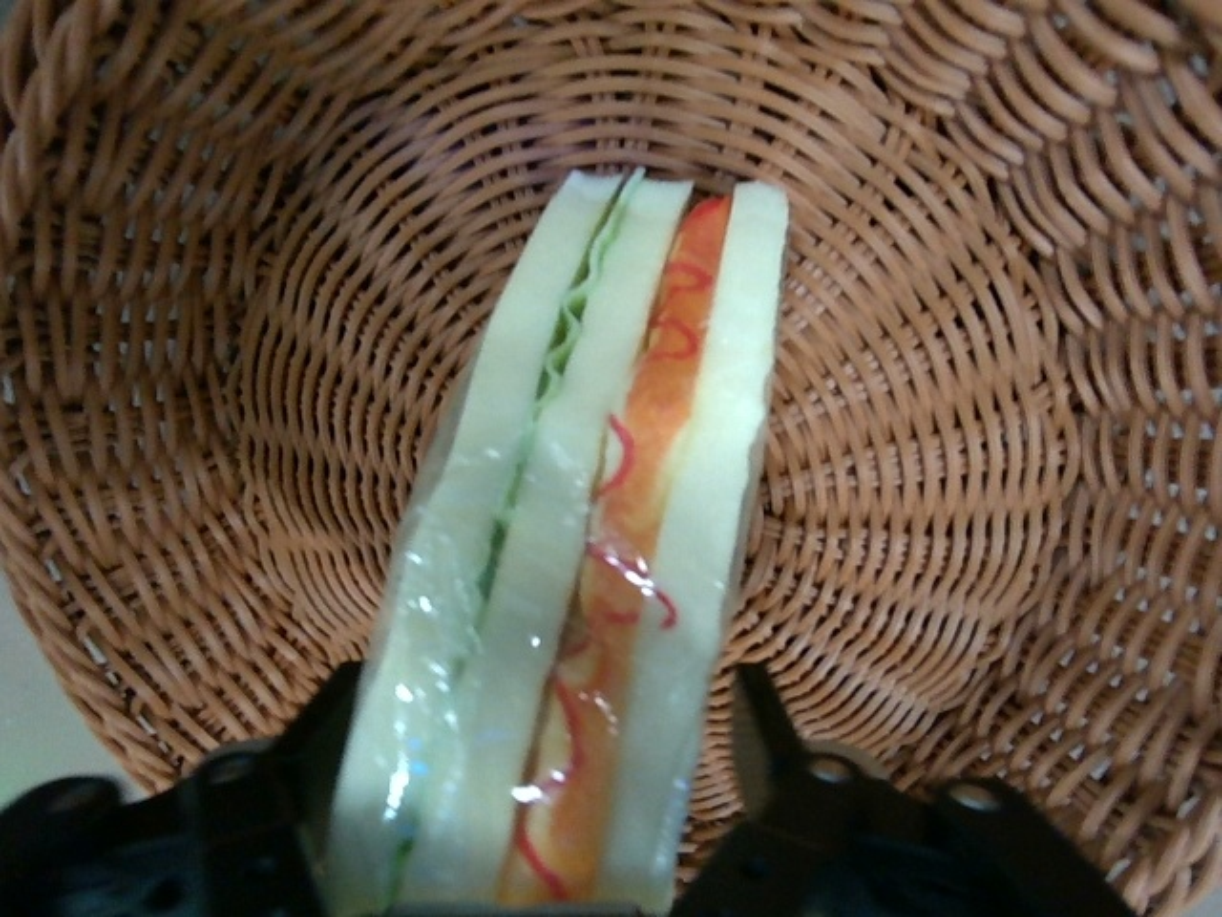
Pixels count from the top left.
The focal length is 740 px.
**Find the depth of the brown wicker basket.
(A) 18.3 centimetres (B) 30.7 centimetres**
(A)

